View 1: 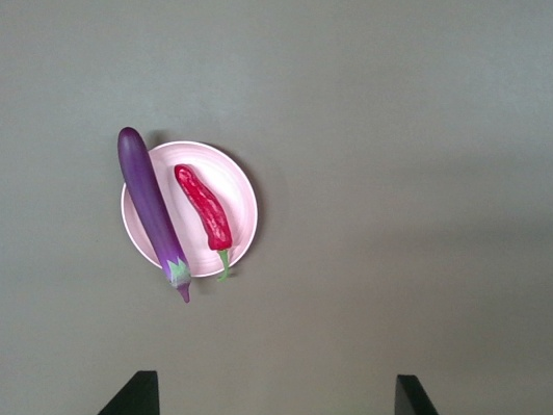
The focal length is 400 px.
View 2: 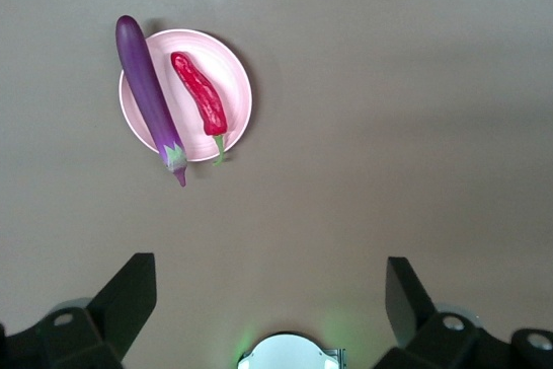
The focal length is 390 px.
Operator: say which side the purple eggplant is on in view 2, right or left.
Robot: left
